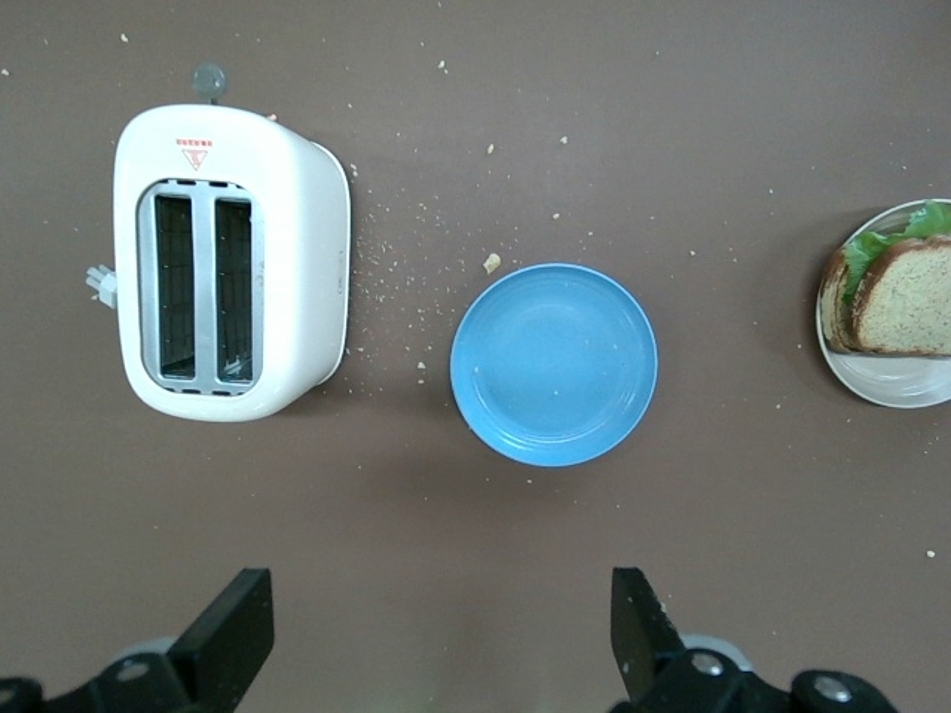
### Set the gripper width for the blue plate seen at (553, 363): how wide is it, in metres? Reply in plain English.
The width of the blue plate seen at (553, 363) is 0.197 metres.

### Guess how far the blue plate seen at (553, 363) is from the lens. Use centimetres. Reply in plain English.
Seen from the camera, the blue plate seen at (553, 363) lies at a depth of 56.8 centimetres.

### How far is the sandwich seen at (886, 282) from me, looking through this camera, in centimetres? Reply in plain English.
The sandwich seen at (886, 282) sits 47.9 centimetres from the camera.

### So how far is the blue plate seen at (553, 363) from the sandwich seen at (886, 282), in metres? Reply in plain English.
As the crow flies, the blue plate seen at (553, 363) to the sandwich seen at (886, 282) is 0.291 metres.

